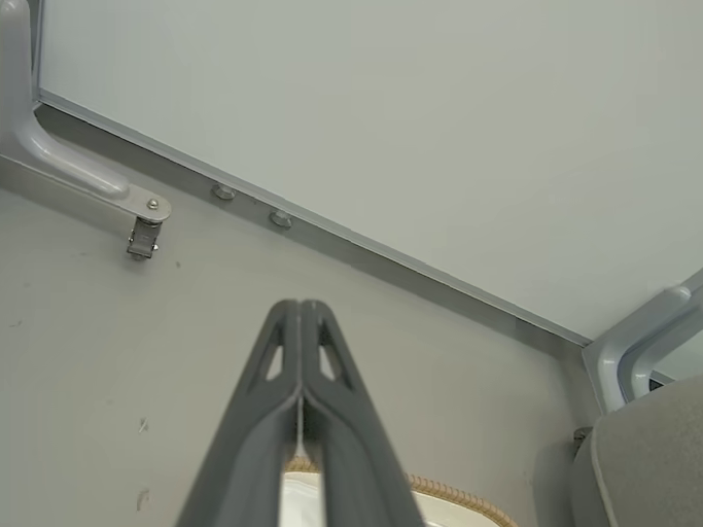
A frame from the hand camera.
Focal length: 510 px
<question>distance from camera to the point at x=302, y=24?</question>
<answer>Its depth is about 57.3 centimetres.</answer>
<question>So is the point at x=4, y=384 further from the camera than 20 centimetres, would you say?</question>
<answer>yes</answer>
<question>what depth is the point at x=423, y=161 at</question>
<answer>68.2 centimetres.</answer>
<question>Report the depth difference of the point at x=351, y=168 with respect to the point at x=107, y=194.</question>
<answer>Around 11.3 centimetres deeper.</answer>
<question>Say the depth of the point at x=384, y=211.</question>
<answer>The point at x=384, y=211 sits about 73.6 centimetres away.</answer>
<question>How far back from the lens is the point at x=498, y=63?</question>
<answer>About 59.5 centimetres.</answer>
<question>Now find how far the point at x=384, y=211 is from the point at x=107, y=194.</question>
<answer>37.3 centimetres or so.</answer>
